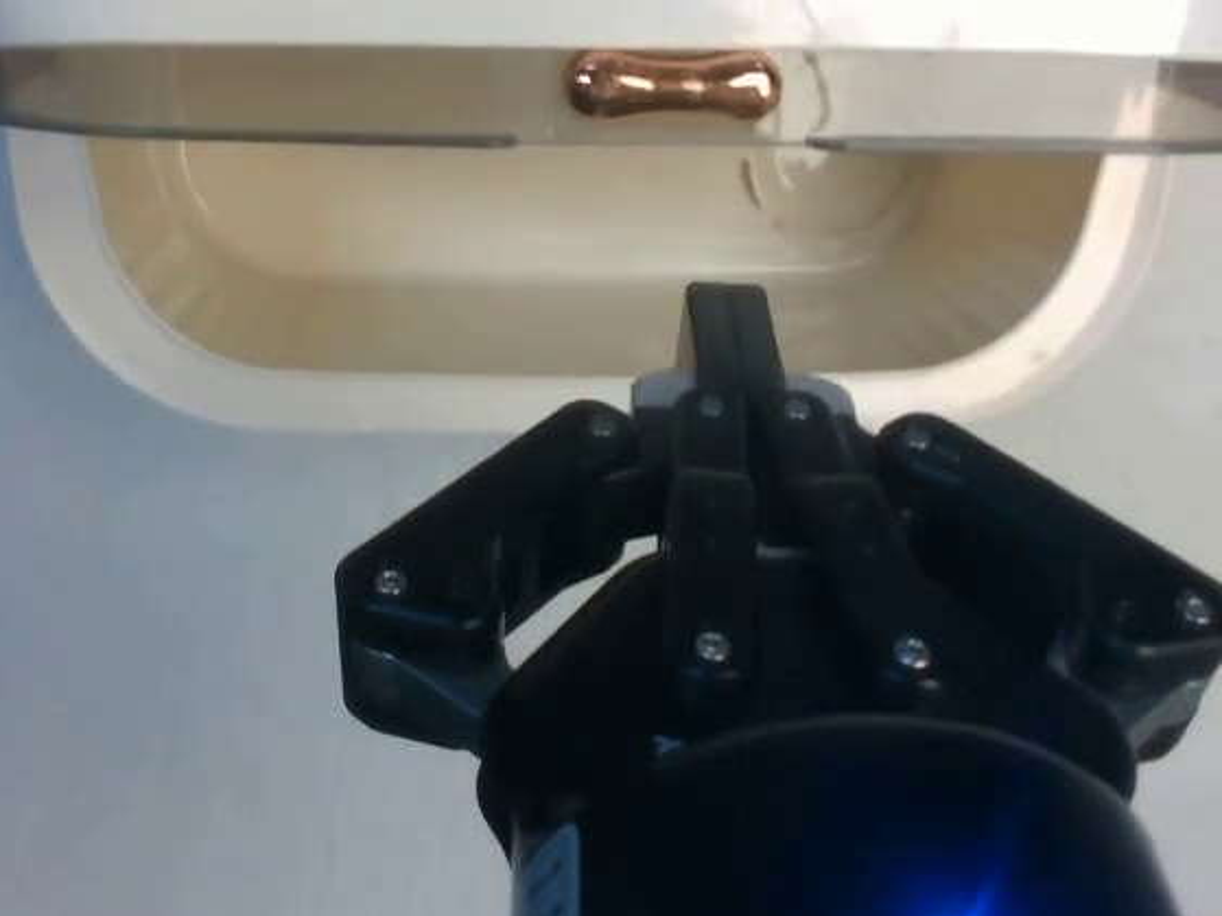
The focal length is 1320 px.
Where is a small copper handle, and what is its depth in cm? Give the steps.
Position in the image: (606, 81)
Endpoints: (567, 83), (781, 86)
Apparent size = sqrt((781 - 567)**2 + (86 - 83)**2) = 214 px
Actual size ~ 4.4 cm
Distance from the camera = focal length * actual size / apparent size = 1320 * 4.4 / 214 = 27.1 cm
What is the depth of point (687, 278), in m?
0.559
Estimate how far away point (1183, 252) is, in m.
0.568
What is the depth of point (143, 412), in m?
0.585
